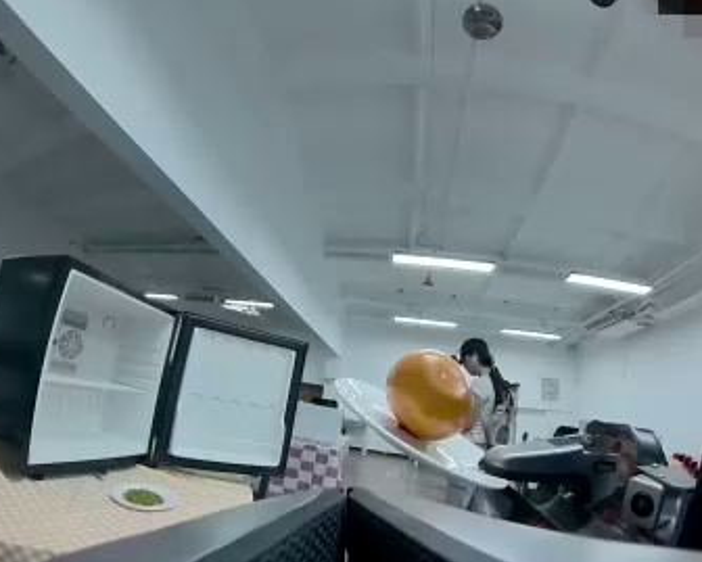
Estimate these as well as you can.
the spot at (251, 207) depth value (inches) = 111.7
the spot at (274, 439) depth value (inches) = 36.1
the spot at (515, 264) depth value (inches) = 176.2
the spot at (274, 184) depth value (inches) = 126.8
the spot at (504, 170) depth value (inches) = 130.1
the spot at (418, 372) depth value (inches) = 8.8
